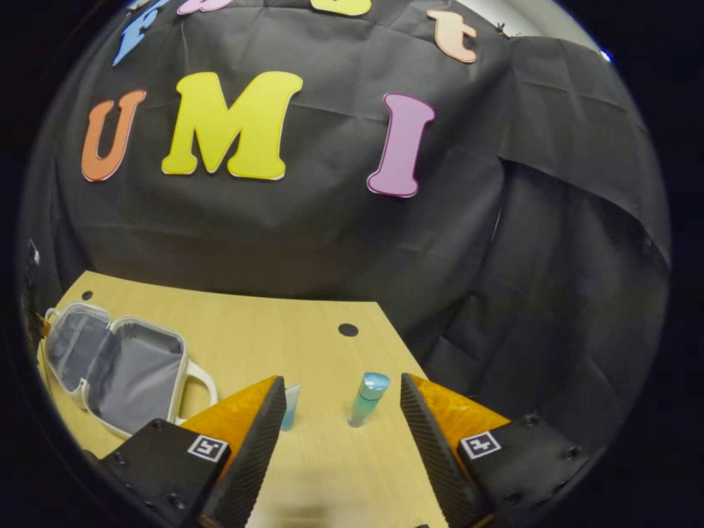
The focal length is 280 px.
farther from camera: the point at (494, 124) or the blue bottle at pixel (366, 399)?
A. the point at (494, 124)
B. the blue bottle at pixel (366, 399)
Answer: A. the point at (494, 124)
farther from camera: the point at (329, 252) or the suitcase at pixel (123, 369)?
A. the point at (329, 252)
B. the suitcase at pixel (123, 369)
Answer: A. the point at (329, 252)
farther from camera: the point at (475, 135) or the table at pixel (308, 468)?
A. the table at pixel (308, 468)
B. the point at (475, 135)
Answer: B. the point at (475, 135)
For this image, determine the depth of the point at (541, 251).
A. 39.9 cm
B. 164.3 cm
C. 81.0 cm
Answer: C. 81.0 cm
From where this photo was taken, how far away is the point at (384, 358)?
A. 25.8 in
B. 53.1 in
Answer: A. 25.8 in
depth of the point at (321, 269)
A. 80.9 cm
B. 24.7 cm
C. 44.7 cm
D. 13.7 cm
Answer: A. 80.9 cm
